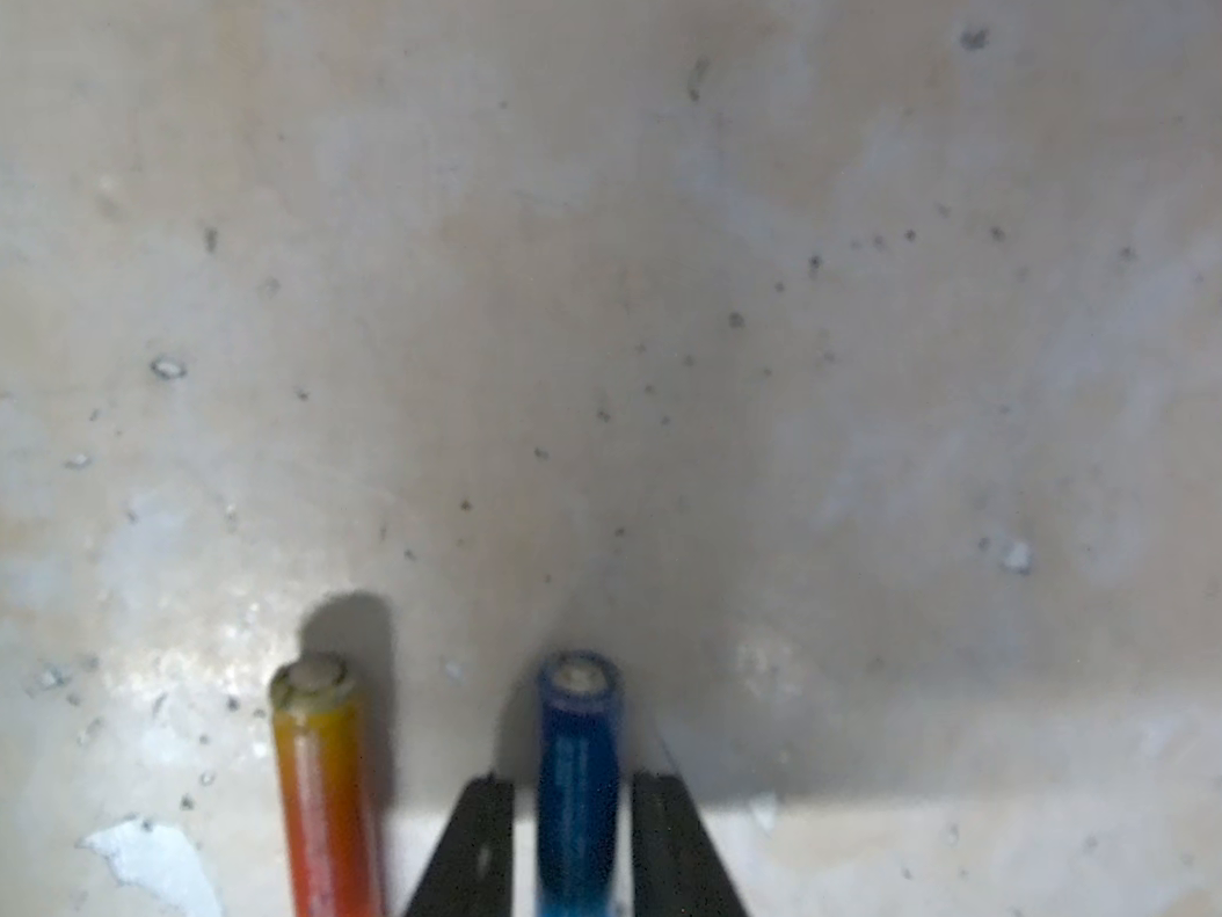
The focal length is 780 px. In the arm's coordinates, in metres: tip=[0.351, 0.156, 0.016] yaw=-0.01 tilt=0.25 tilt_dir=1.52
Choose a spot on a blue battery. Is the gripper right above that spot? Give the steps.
Blue battery: pixel (577, 832)
Where the gripper would land: (539, 828)
Error right in the image ≈ 0.004 m
Error up in the image ≈ 0.003 m
Image right, in the arm's axes = (cos(yaw), sin(yaw)) = (cos(-0.01), sin(-0.01)) = (1.000, -0.010)
Image up, in the arm's axes = (-sin(yaw), cos(yaw)) = (0.010, 1.000)
Move = error right × image right + error up × image up = 0.004 × (1.000, -0.010) + 0.003 × (0.010, 1.000) = (0.004, 0.003) m
Target = tip + move = (0.351, 0.156) + (0.004, 0.003) = (0.355, 0.159) m
Length of the move = √(0.004² + 0.003²) = 0.005 m
Lined up (within 0.02 m)? 0.005 < 0.02, so yes
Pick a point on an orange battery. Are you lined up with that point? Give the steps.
Orange battery: pixel (326, 844)
Where the gripper would land: (539, 828)
Error right in the image ≈ -0.025 m
Error up in the image ≈ 0.003 m
Image right, in the arm's axes = (cos(yaw), sin(yaw)) = (cos(-0.01), sin(-0.01)) = (1.000, -0.010)
Image up, in the arm's axes = (-sin(yaw), cos(yaw)) = (0.010, 1.000)
Move = error right × image right + error up × image up = -0.025 × (1.000, -0.010) + 0.003 × (0.010, 1.000) = (-0.025, 0.003) m
Target = tip + move = (0.351, 0.156) + (-0.025, 0.003) = (0.326, 0.159) m
Length of the move = √((-0.025)² + 0.003²) = 0.025 m
Lined up (within 0.02 m)? 0.025 ≥ 0.02, so no
